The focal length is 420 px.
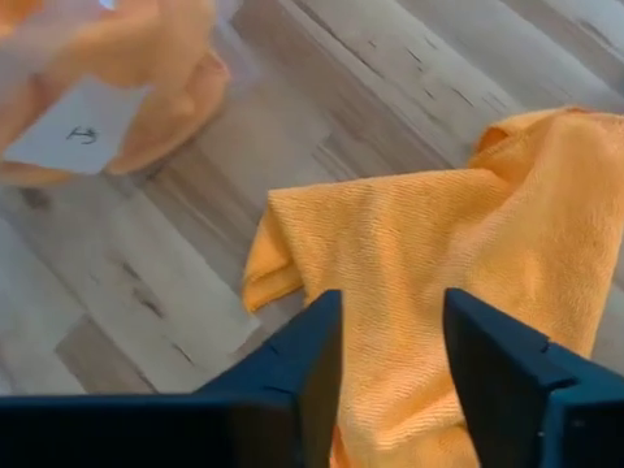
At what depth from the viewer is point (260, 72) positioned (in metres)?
0.309

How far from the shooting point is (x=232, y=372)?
0.219 ft

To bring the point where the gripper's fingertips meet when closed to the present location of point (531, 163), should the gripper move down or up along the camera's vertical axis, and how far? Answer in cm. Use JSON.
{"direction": "up", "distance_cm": 6.0}

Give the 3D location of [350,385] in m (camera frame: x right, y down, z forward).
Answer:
(0.022, 0.087, 0.241)

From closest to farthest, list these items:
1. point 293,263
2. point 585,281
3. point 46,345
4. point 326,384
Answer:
point 326,384
point 585,281
point 293,263
point 46,345

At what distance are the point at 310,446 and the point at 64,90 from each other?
0.209 m

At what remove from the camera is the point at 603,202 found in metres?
0.223

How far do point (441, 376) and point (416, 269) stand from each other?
62 millimetres

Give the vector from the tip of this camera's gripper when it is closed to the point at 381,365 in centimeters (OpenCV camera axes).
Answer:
(1.8, 5.7, 13.2)

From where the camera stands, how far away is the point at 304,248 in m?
0.272

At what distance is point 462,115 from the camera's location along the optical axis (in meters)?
0.267

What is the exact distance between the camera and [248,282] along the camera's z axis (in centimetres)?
28.5

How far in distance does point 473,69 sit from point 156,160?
0.760ft

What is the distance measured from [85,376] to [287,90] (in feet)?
0.840

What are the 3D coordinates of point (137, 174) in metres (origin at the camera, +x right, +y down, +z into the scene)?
(-0.129, -0.044, 0.329)

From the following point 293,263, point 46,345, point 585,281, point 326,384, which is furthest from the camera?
point 46,345

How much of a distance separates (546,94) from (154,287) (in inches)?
11.76

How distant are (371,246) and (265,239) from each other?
0.244 ft

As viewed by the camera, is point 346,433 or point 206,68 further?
point 206,68

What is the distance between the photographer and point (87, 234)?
1.105ft

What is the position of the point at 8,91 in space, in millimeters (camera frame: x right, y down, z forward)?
(-121, -57, 183)

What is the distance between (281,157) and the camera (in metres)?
0.299

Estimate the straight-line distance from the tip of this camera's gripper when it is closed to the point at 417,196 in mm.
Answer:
154

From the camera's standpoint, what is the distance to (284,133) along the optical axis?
300 mm

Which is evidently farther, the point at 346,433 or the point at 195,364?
the point at 195,364

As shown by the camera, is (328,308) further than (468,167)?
No

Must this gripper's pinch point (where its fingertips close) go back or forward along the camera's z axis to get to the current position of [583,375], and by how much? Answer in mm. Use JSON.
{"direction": "back", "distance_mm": 48}
